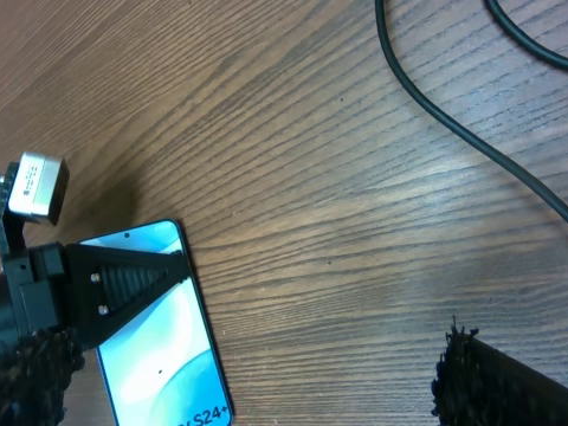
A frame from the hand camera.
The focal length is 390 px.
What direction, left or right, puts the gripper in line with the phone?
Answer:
From what I can see, left.
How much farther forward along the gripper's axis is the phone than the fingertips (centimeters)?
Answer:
The phone: 13.5 cm.
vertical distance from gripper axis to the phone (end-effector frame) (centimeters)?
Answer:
I'd say 13.9 cm down.
